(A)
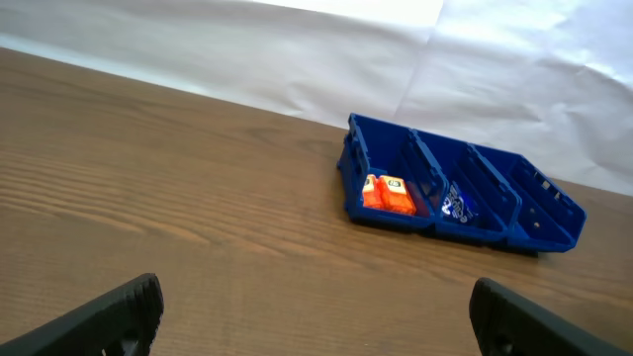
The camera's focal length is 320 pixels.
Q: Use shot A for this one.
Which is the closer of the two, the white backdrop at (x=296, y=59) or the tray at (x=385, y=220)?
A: tray
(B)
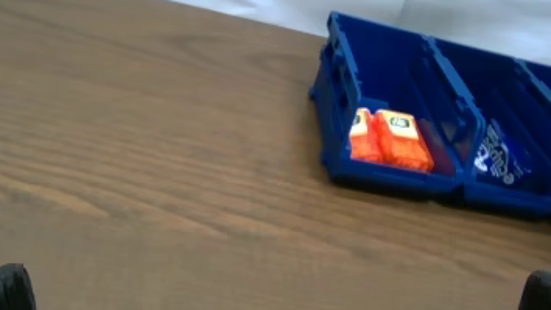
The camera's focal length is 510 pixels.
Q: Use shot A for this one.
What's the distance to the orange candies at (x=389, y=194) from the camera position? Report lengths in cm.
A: 40.7
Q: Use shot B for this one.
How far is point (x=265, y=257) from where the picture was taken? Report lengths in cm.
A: 32.4
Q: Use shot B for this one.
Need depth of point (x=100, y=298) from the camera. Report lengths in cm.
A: 27.2
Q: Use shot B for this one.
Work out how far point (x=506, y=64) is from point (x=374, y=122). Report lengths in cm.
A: 17.0
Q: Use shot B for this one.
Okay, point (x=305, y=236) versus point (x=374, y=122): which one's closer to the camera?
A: point (x=305, y=236)
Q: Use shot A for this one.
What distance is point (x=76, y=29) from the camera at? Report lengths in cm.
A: 53.8
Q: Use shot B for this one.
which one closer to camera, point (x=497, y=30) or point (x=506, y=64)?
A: point (x=506, y=64)
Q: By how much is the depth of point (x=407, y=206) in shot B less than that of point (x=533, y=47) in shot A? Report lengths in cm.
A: 14.1
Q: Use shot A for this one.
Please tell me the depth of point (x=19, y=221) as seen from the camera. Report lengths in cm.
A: 28.1
